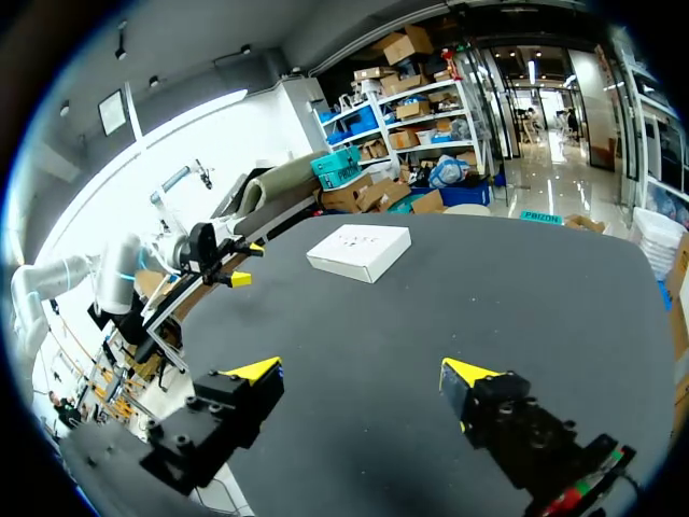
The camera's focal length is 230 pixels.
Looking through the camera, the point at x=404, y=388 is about 0.24 metres away.
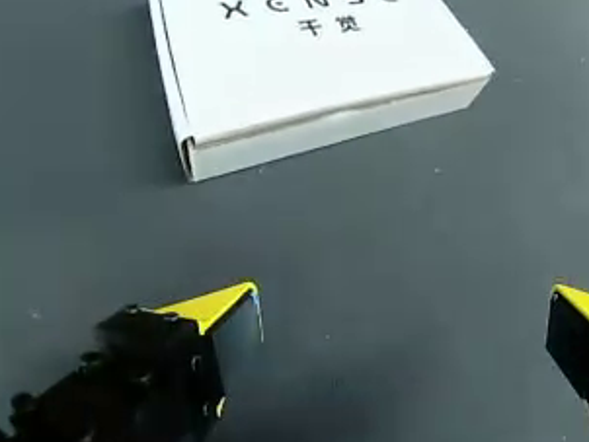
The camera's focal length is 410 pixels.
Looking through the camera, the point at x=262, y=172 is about 0.22 metres away.
